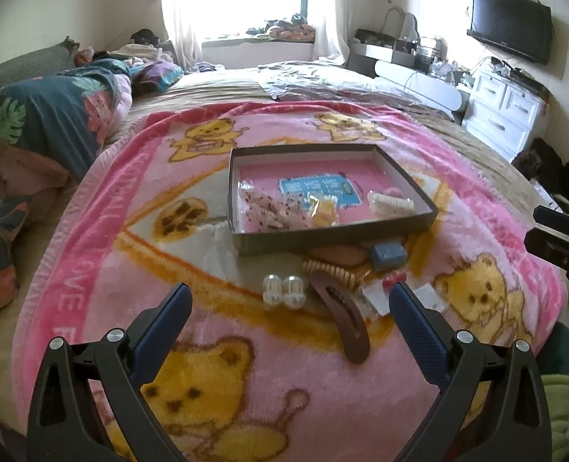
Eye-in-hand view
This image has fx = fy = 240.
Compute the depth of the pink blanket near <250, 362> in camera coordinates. 19.9 centimetres.
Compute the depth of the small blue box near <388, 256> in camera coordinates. 27.5 centimetres.
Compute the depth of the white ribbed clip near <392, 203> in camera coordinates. 32.0 centimetres.
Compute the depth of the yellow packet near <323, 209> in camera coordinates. 32.7 centimetres.
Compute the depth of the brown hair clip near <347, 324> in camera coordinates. 21.1 centimetres.
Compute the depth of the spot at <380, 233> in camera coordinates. 31.5 centimetres.
